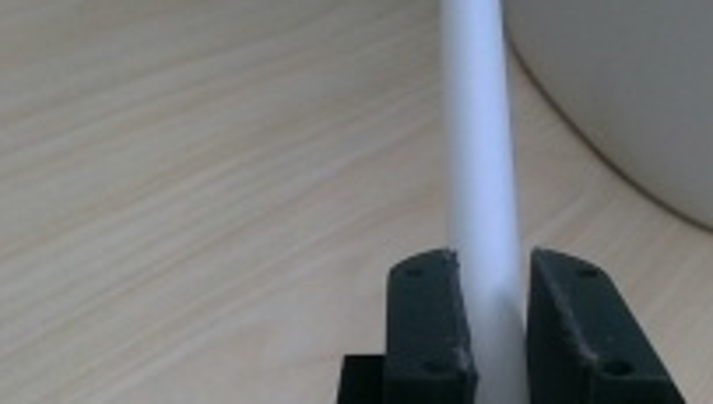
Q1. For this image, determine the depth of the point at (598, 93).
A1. ~0.27 meters

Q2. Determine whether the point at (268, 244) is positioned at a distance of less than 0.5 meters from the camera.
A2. yes

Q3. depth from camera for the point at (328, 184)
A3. ~0.25 meters

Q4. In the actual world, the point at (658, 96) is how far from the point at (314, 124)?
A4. ~0.12 meters

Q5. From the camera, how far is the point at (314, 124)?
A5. ~0.27 meters

